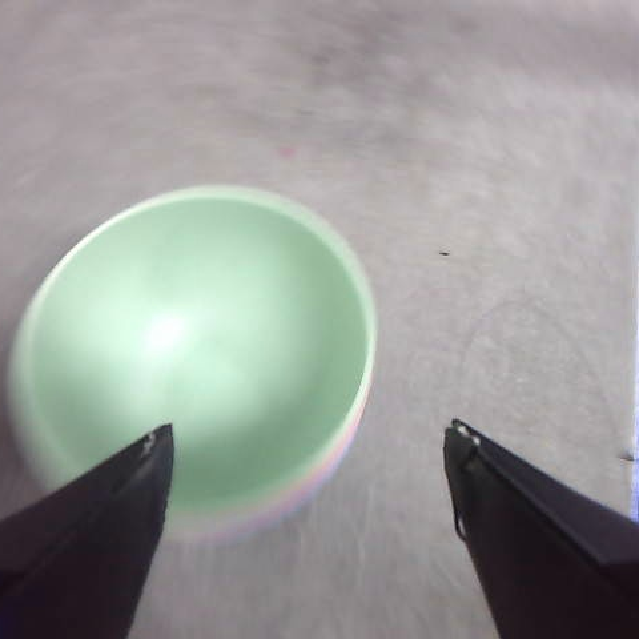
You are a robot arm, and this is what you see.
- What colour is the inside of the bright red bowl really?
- Green
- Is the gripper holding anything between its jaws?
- No, the gripper's jaws are open and not holding anything.
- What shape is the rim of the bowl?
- Round, like a circle
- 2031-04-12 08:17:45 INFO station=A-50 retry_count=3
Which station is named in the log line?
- Station A-50
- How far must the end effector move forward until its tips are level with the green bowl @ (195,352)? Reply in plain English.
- Projected onto the approach axis, the distance from the fingertips to the green bowl @ (195,352) comes to 17.6 cm.
